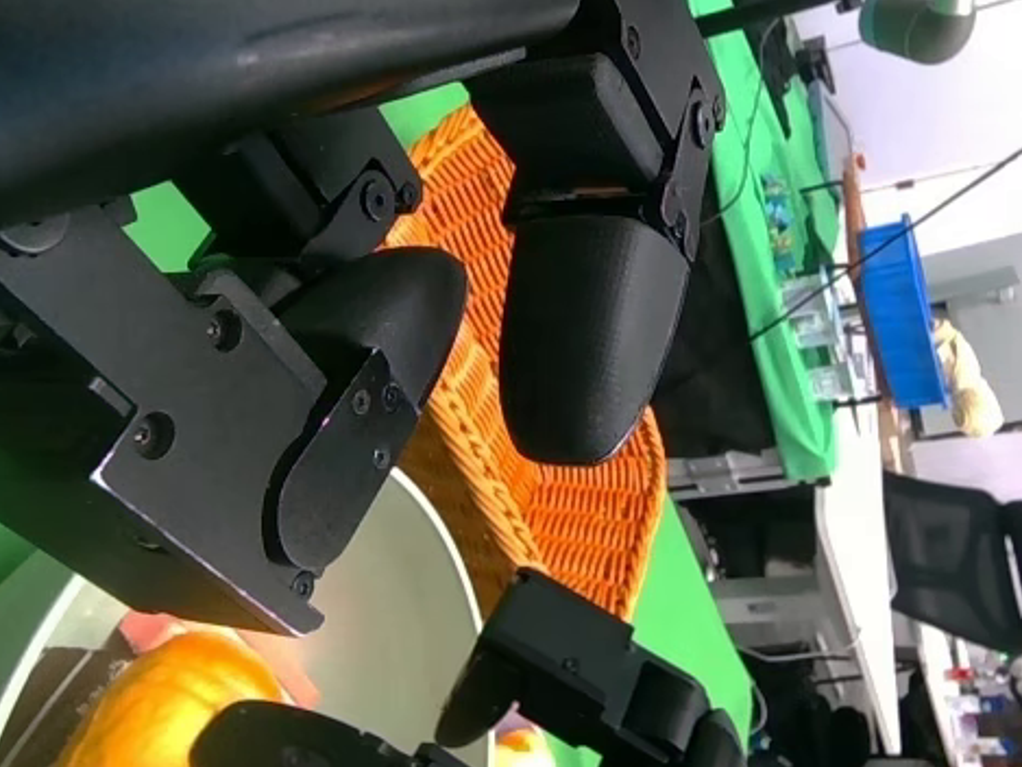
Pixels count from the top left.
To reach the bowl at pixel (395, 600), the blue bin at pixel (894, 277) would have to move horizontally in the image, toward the left.
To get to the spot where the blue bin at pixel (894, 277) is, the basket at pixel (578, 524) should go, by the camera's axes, 414 millimetres to the right, 146 millimetres up and 615 millimetres forward.
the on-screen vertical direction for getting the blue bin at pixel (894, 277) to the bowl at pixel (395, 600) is down
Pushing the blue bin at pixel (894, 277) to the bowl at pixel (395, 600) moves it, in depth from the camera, closer
